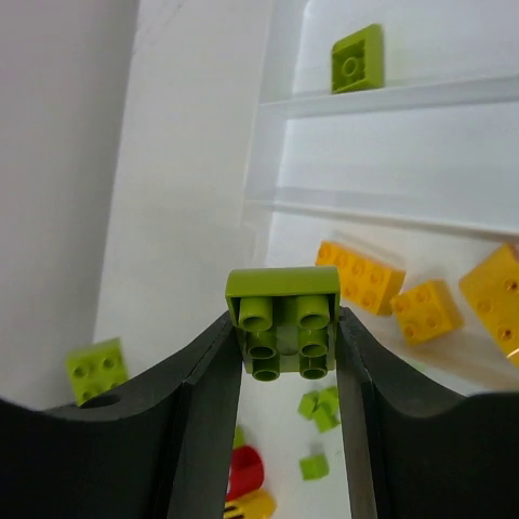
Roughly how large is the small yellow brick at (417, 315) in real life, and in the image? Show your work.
Real size ≈ 3.5 cm
Edges: (399, 325), (452, 299)
Apparent size = sqrt((452 - 399)^2 + (325 - 299)^2) = 59 px
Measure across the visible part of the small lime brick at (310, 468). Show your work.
Real size ≈ 2.1 cm
Edges: (300, 471), (328, 464)
Apparent size = sqrt((328 - 300)^2 + (471 - 464)^2) = 29 px
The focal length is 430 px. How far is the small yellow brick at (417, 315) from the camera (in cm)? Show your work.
Distance from the camera = focal length * real size / apparent size = 430 * 3.5 / 59 = 25.5 cm
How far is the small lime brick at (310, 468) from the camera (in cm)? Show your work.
Distance from the camera = focal length * real size / apparent size = 430 * 2.1 / 29 = 31.1 cm
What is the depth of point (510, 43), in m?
0.245
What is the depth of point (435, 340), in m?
0.269
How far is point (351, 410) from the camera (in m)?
0.096
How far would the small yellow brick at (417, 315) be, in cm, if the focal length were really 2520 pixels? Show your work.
Distance from the camera = focal length * real size / apparent size = 2520 * 3.5 / 59 = 149.5 cm
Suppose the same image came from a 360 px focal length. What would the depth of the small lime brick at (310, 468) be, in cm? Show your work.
Distance from the camera = focal length * real size / apparent size = 360 * 2.1 / 29 = 26.1 cm
